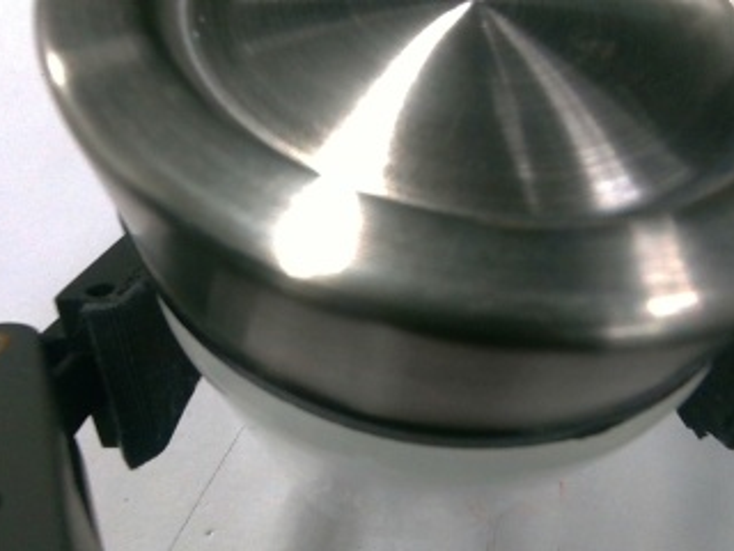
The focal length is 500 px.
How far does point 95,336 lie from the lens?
0.075 meters

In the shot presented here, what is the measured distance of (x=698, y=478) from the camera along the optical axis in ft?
0.559

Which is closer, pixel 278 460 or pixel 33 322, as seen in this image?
pixel 278 460

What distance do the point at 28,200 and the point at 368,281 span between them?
0.242 meters

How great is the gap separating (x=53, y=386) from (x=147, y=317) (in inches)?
0.69

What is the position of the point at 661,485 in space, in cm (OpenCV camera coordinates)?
(10.3, 7.4, 16.9)

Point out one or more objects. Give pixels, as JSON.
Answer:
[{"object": "steel lid", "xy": [473, 148]}]

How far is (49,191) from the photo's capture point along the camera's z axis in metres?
0.236

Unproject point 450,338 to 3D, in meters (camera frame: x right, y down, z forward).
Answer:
(0.009, 0.006, 0.051)

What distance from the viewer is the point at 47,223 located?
0.226 meters

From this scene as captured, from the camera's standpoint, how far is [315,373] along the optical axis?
6.0 cm

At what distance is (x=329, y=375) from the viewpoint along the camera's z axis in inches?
2.36

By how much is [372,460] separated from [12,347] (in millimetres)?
53

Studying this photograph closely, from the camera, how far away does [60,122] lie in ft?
0.862

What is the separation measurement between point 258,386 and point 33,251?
0.198 m

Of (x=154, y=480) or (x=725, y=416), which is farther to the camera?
(x=154, y=480)

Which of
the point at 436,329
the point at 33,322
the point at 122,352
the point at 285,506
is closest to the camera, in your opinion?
the point at 436,329

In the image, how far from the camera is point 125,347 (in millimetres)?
77
